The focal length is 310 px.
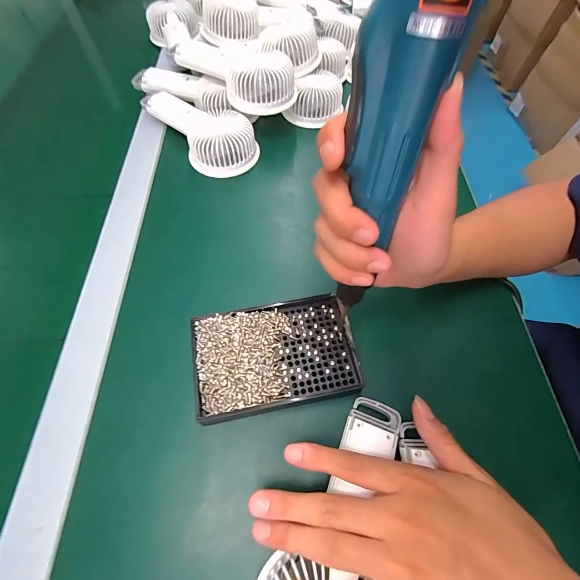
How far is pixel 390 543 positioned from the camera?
7.15 inches

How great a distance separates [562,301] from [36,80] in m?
1.45

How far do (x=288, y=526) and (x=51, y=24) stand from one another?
4.348ft

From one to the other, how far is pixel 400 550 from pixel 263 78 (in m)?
0.46

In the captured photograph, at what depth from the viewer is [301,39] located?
1.364 feet

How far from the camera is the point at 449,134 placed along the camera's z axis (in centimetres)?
15.6

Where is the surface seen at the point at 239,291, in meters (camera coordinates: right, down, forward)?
(-0.081, 0.002, 0.497)

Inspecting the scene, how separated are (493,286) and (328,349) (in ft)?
0.64

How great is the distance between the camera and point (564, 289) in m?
0.42

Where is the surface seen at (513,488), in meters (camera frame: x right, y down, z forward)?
(0.198, 0.176, 0.277)

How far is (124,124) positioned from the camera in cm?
113.6

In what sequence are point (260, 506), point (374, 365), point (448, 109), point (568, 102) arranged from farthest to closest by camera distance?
1. point (568, 102)
2. point (374, 365)
3. point (260, 506)
4. point (448, 109)

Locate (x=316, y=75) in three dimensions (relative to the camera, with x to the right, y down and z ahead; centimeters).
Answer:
(3.7, -29.7, 43.3)

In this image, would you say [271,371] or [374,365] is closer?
[271,371]

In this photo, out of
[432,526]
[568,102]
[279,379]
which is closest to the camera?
[432,526]

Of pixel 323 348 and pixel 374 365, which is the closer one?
pixel 323 348

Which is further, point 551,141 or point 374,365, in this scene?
point 551,141

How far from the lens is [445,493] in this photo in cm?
19.1

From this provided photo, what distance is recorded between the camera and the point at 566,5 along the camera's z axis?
1.31m

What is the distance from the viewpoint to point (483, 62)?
175.2 centimetres

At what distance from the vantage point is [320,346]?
11.02 inches

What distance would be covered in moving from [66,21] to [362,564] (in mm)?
1357

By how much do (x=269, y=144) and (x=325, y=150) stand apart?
305 millimetres
